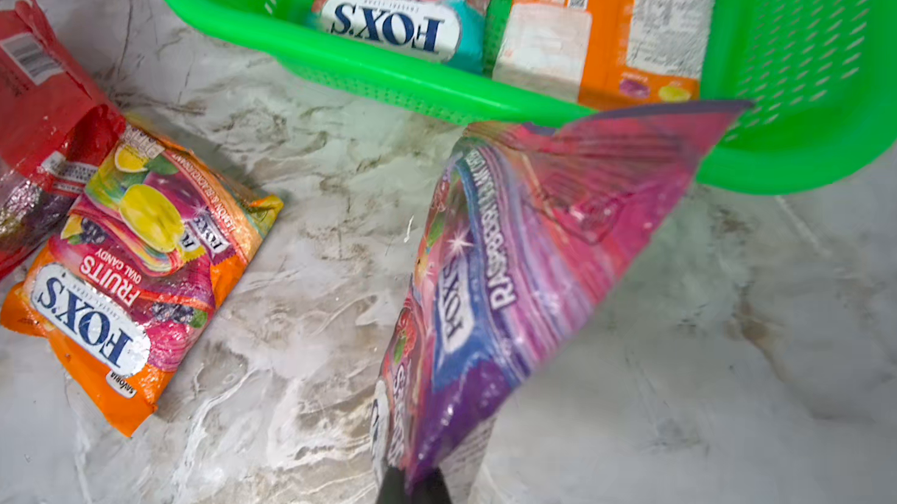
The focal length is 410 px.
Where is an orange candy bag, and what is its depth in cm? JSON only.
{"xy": [128, 283], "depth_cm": 26.8}
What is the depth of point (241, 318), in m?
0.279
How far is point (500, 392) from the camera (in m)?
0.081
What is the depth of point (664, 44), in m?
0.258
